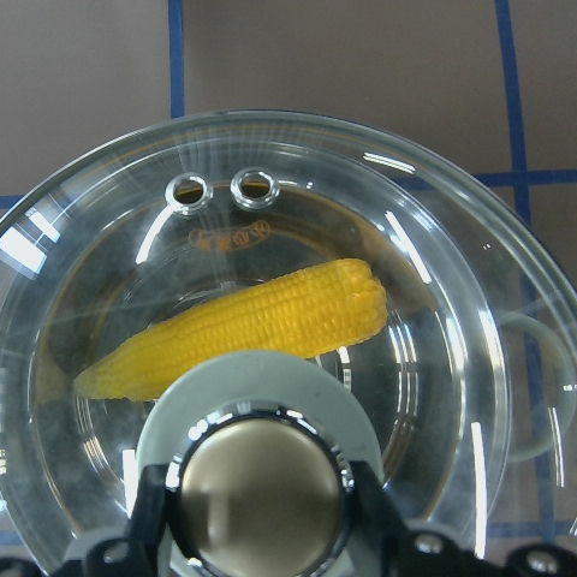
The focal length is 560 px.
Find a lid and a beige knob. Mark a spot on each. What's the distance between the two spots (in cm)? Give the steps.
Lid: pixel (190, 210), depth ≈ 23.1 cm
Beige knob: pixel (262, 493), depth ≈ 13.5 cm
Gap in the image plane ≈ 8.4 cm
Depth gap = 23.1 - 13.5 = 9.6 cm
Distance = √(gap in the image plane² + depth gap²) = √(8.4² + 9.6²) = 12.8 cm
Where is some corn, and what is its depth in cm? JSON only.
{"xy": [319, 309], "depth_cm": 26.4}
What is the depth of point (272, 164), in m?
0.222
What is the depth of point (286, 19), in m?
0.413
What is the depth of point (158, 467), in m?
0.152
